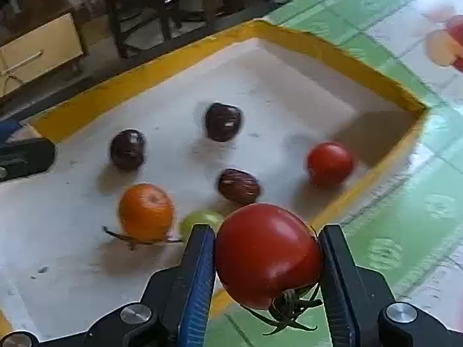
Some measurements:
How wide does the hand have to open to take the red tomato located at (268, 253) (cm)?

3.0

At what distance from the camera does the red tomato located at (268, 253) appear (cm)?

10.6

